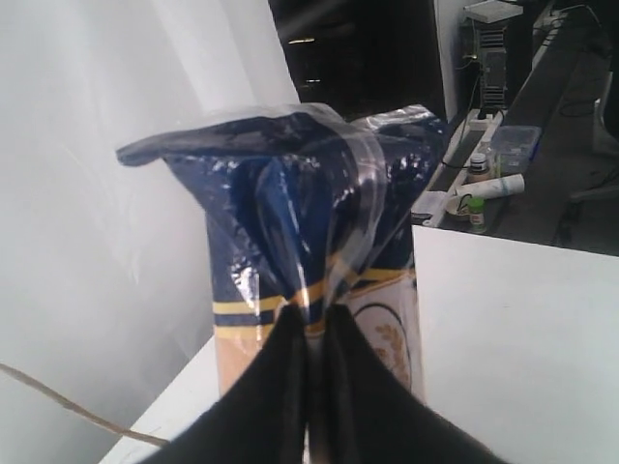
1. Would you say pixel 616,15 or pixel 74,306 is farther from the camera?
pixel 616,15
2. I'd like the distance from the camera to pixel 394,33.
2.59 m
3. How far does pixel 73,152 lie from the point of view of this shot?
0.57 m
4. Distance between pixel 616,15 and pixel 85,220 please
1.56 m
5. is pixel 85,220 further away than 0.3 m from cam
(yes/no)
yes
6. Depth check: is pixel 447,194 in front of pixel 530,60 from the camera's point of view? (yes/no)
yes
